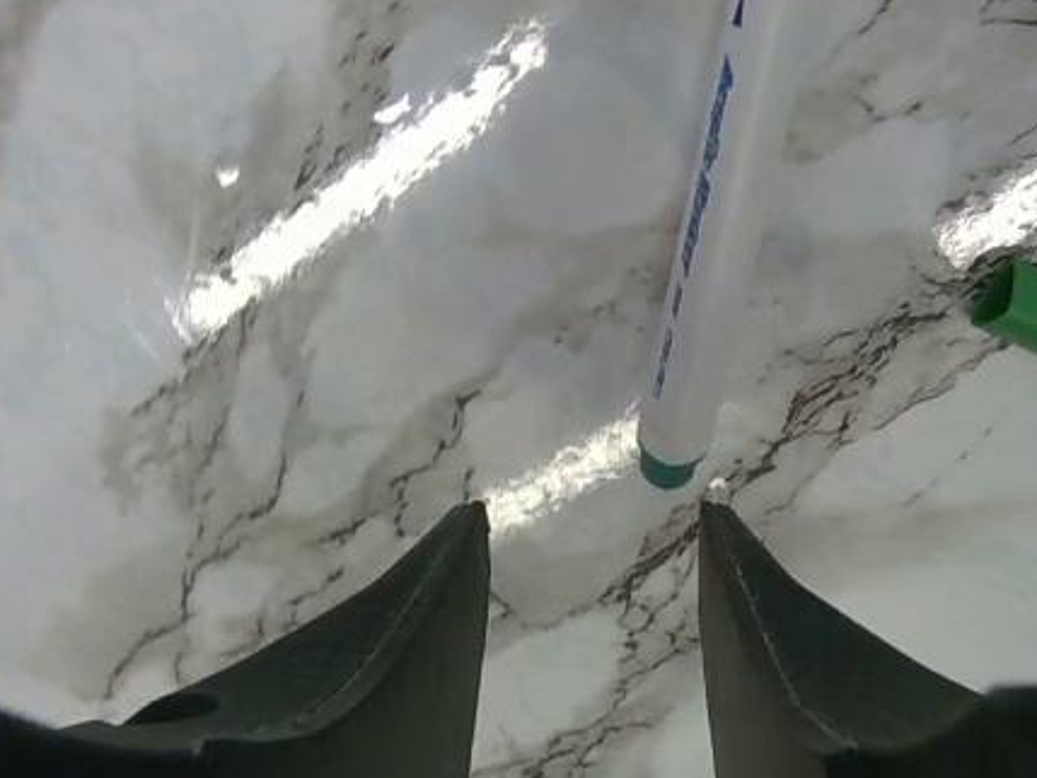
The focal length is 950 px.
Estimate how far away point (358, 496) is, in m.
0.187
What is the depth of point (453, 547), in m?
0.125
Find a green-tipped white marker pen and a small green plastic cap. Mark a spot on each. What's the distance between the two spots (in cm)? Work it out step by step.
Green-tipped white marker pen: at (757, 61), depth: about 14.6 cm
Small green plastic cap: at (1026, 305), depth: about 15.0 cm
Offset across the image: about 5.7 cm
Depth offset = 15.0 - 14.6 = 0.4 cm
Distance = sqrt(offset across the image^2 + depth offset^2) = sqrt(5.7^2 + 0.4^2) = 5.7 cm
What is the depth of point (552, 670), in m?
0.203
